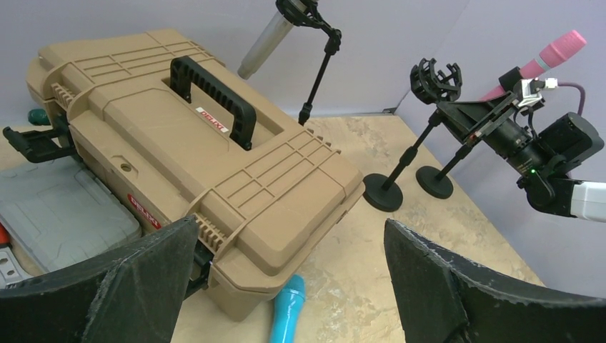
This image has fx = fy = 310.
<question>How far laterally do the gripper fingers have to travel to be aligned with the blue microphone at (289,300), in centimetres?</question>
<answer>My estimate is 2.0 centimetres left.</answer>
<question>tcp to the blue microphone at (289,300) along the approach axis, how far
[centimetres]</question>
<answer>8.4 centimetres forward.</answer>
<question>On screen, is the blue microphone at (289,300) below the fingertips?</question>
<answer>Yes.</answer>
